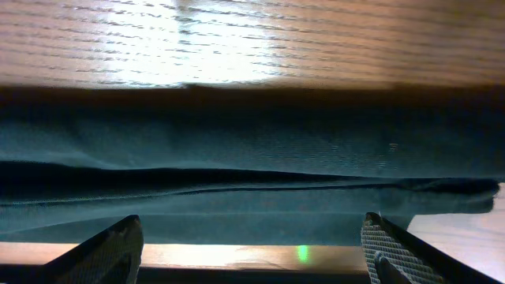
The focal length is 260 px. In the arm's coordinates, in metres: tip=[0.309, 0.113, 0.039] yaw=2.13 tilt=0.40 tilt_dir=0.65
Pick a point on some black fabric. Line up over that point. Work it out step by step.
Black fabric: at (252, 158)
Going straight down, the gripper lands at: (247, 164)
Gap right in the picture ≈ 0.002 m
Gap up in the picture ≈ 0.003 m
Picture right, in the arm's axes = (cos(yaw), sin(yaw)) = (cos(2.13), sin(2.13)) = (-0.531, 0.848)
Picture up, in the arm's axes = (-sin(yaw), cos(yaw)) = (-0.848, -0.531)
Move = gap right × picture right + gap up × picture up = 0.002 × (-0.531, 0.848) + 0.003 × (-0.848, -0.531) = (-0.004, 0.000) m
New position = tip + move = (0.309, 0.113) + (-0.004, 0.000) = (0.305, 0.113) m
Length of the move = √((-0.004)² + 0.000²) = 0.004 m
Lined up already (within 0.02 m)? 0.004 < 0.02, so yes
